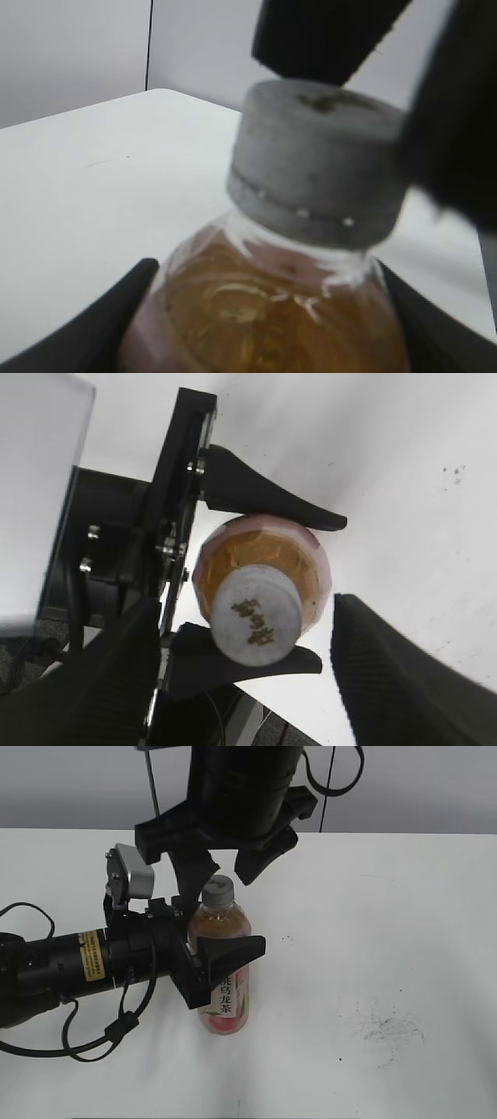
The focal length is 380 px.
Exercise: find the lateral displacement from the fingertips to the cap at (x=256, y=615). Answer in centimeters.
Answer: right: 0.3 cm
